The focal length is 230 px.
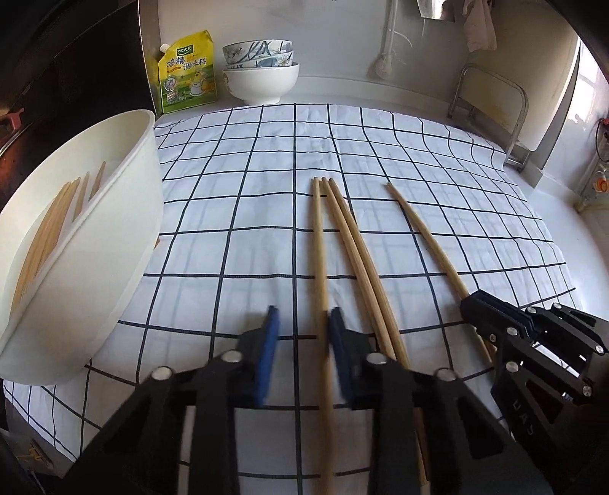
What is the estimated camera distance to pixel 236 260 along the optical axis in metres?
0.15

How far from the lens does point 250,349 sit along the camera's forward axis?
8.1 centimetres

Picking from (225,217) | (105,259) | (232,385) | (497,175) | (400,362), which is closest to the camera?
(232,385)

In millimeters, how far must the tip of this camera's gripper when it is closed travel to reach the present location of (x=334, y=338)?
34

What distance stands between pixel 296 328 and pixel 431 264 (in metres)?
0.11

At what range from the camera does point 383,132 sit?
28.0 cm

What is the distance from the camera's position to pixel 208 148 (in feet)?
0.80

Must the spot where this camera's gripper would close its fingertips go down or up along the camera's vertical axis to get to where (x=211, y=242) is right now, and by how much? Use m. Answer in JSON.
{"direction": "up", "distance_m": 0.044}

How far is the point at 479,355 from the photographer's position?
113 mm

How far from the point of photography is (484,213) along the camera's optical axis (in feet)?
0.65

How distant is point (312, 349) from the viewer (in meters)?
0.12

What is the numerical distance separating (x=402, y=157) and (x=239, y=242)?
0.714 ft

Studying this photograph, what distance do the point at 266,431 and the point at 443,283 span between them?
14.7 centimetres

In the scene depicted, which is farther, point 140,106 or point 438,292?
point 140,106

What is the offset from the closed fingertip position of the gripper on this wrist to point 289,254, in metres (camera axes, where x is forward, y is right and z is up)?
(0.024, -0.010, 0.036)

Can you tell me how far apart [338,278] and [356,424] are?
89 mm

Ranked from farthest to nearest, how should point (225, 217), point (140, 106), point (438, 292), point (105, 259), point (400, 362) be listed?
point (140, 106) → point (225, 217) → point (438, 292) → point (400, 362) → point (105, 259)

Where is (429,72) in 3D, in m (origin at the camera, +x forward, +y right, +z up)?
(0.345, 0.282, 0.410)

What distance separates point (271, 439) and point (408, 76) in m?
0.61

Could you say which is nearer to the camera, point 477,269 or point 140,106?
point 477,269

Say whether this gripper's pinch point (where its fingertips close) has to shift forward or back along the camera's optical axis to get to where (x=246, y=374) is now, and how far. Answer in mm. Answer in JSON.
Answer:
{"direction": "back", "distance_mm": 59}

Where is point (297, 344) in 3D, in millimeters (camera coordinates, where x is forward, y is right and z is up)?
(119, -4, -48)

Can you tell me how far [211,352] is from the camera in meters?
0.11

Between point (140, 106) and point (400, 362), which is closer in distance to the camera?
point (400, 362)

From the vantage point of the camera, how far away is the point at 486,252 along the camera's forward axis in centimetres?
16.6

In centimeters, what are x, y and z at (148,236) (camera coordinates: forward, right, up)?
(13.1, -10.5, 1.3)

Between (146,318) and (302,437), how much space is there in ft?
0.38
